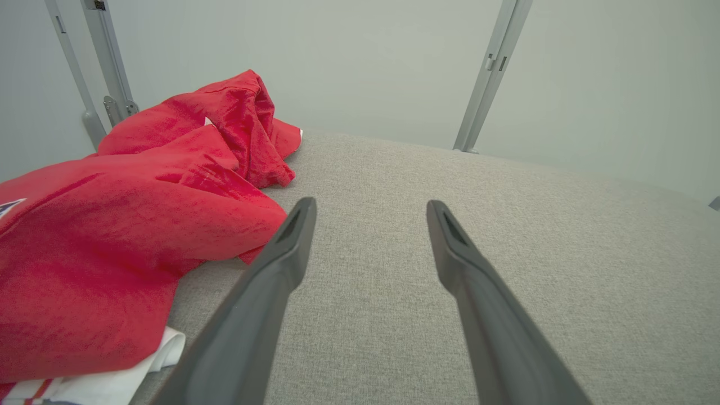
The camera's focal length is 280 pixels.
How far is the spot at (439,247) from where the picture was taken? Measure in centimeters. Round it. Write numbers in words. -> Nine centimetres.
What's the distance to the spot at (404,258) from the camera position? Measure in centimeters. Round it. Write numbers in words. -> Twenty-five centimetres.
Taking depth into account, what's the distance between the spot at (132,160) and the garment at (124,237)? Measure in centimeters. Round it. Write numbers in words. -> Eight centimetres.
closer to camera: the garment at (124,237) or the spot at (435,191)? -> The garment at (124,237).
please estimate depth for the spot at (143,192)
Measure in centimeters. Round it. Write numbers in words. -> Fourteen centimetres.
The spot at (549,25) and the spot at (618,336): which of them is farther from the lens? -> The spot at (549,25).
